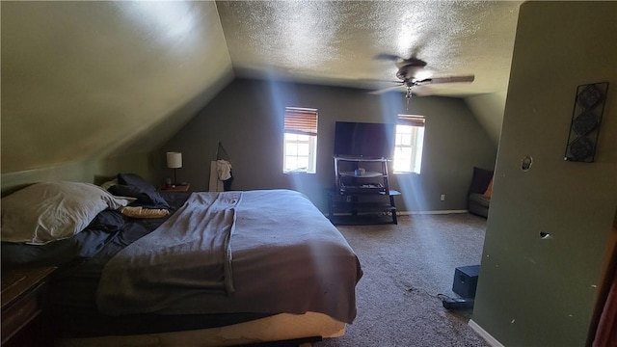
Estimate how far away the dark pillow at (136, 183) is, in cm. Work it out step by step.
Opposite edges: (116, 177), (154, 186)
True size ≈ 39.1 cm
Size in pixels = √((154 - 116)² + (186 - 177)²) = 39 px
Focal length ≈ 250 px
Depth = focal length × true size / size in pixels = 250 × 39.1 / 39 = 250.6 cm
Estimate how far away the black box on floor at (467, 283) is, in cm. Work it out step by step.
Opposite edges: (466, 265), (466, 298)
True size ≈ 28.7 cm
Size in pixels = 298 - 265 = 33 px
Depth = focal length × true size / size in pixels = 250 × 28.7 / 33 = 217.4 cm
